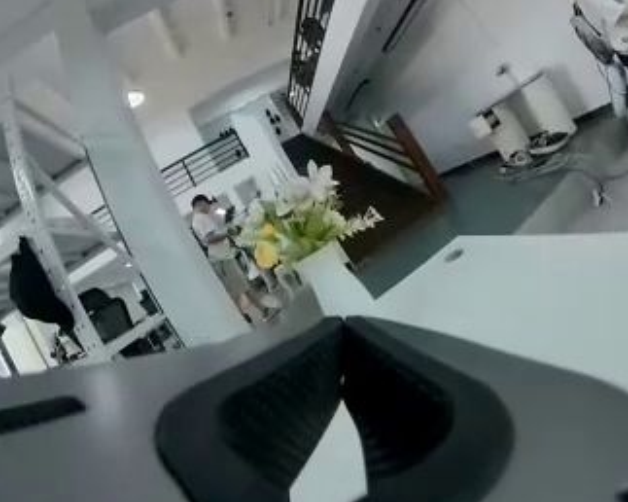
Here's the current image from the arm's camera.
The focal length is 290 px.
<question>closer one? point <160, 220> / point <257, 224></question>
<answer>Point <257, 224></answer>
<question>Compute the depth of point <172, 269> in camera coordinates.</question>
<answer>118.5 cm</answer>
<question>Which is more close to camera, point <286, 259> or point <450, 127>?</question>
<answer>Point <286, 259></answer>
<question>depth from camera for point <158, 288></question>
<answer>118.1 cm</answer>
